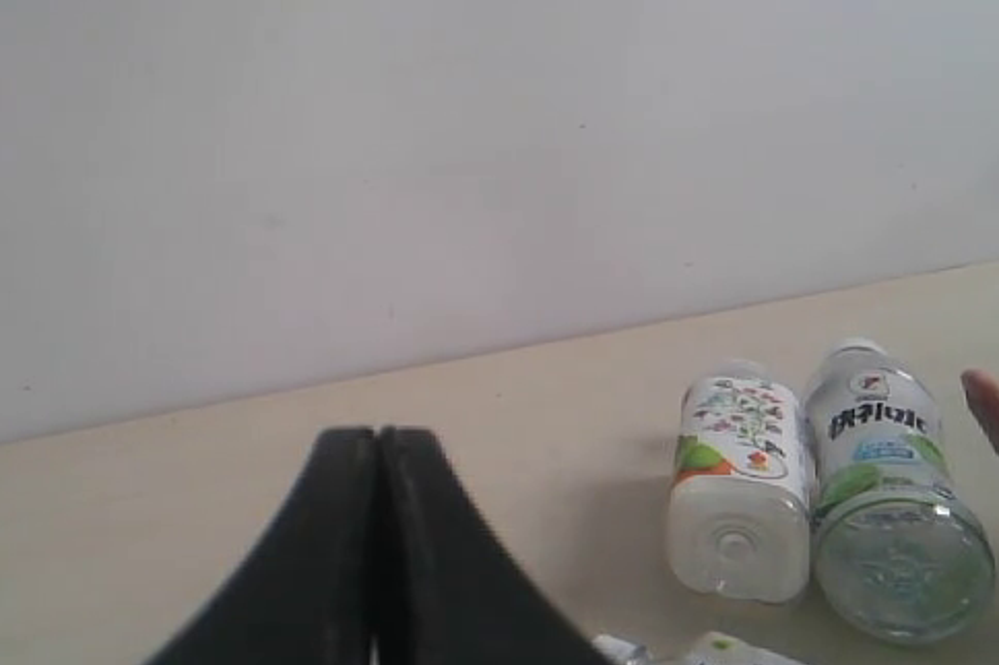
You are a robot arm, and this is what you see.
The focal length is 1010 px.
Guess how far the floral-label bottle at (739, 471) is from the lens. Answer in a sentence. The distance between the camera and the floral-label bottle at (739, 471) comes out to 0.471 metres.
Jaw opening for the floral-label bottle at (739, 471)? Answer in a sentence. The floral-label bottle at (739, 471) is approximately 0.063 metres in width.
